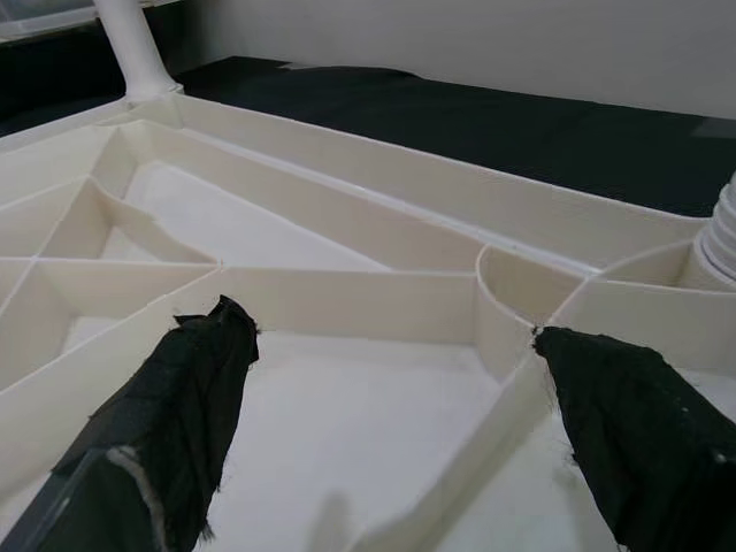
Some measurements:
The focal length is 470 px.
Next, the distance between pixel (105, 23) and pixel (480, 109). (in millimeters) Leave out the unit.
332
Which is the closer of the two, pixel (308, 232) or pixel (454, 495)?
pixel (454, 495)
Check whether pixel (337, 507) lies at a greater depth than pixel (105, 23). Yes or no?
No.
